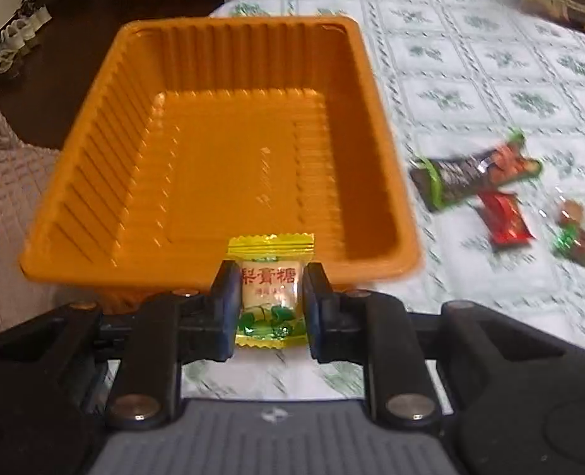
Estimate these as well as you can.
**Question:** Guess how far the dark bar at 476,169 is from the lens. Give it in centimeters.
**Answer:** 33.2cm

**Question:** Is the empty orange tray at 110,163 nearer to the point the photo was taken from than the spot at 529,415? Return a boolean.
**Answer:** False

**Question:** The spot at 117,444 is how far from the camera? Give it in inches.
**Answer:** 2.2in

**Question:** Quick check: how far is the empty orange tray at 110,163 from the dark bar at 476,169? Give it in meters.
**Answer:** 0.269m

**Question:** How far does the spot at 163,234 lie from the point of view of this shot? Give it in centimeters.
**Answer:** 32.0cm

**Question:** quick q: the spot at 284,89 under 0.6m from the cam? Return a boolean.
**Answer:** True

